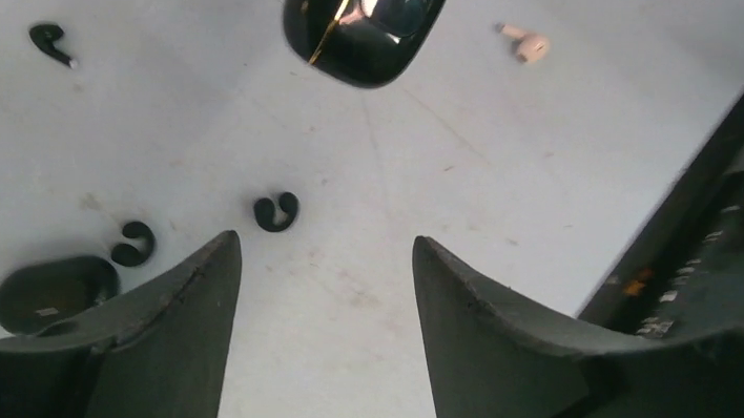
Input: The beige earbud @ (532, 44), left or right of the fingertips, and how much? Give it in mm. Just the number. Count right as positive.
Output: 127
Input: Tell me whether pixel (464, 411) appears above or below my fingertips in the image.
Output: below
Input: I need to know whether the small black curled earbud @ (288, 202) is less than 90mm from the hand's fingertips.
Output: nope
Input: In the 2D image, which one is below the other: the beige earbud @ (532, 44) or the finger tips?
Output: the finger tips
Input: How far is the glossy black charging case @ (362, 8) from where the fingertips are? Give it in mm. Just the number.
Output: 74
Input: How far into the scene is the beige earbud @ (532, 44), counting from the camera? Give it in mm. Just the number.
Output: 276
